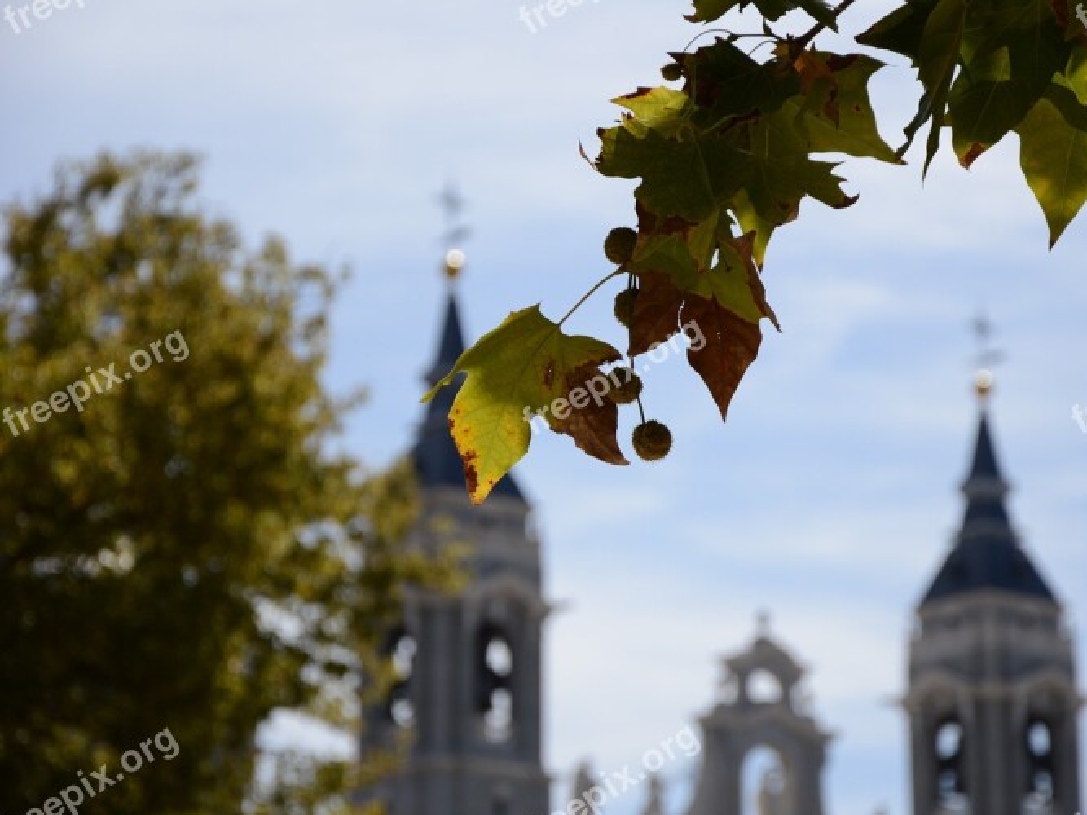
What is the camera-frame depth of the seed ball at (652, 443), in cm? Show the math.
Edges: (653, 419), (653, 461)
True span across the line of sight ~ 4.5 cm
Span in pixels = 461 - 419 = 42 px
Focal length ~ 4040 px
Depth = focal length * true span / span in pixels = 4040 * 4.5 / 42 = 432.9 cm
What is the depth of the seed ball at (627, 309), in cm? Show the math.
Edges: (632, 287), (624, 326)
True span across the line of sight ~ 4.3 cm
Span in pixels = sqrt((632 - 624)**2 + (326 - 287)**2) = 40 px
Depth = focal length * true span / span in pixels = 4040 * 4.3 / 40 = 434.3 cm
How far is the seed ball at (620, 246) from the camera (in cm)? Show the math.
Edges: (620, 226), (620, 265)
True span across the line of sight ~ 4.1 cm
Span in pixels = 265 - 226 = 39 px
Depth = focal length * true span / span in pixels = 4040 * 4.1 / 39 = 424.7 cm
